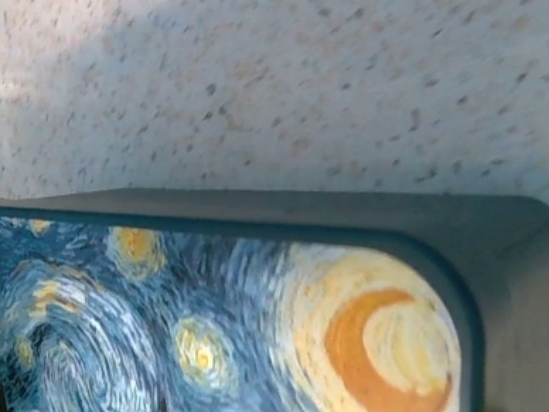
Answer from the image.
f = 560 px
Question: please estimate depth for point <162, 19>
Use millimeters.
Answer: Roughly 201 millimeters.

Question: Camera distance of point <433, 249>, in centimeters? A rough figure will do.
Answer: It's roughly 8 centimeters from the lens.

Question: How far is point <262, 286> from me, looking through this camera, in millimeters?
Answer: 90 millimeters from the camera.

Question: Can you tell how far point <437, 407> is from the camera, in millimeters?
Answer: It's roughly 76 millimeters from the lens.

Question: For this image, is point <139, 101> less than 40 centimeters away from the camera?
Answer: Yes.

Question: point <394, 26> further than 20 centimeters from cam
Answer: No.

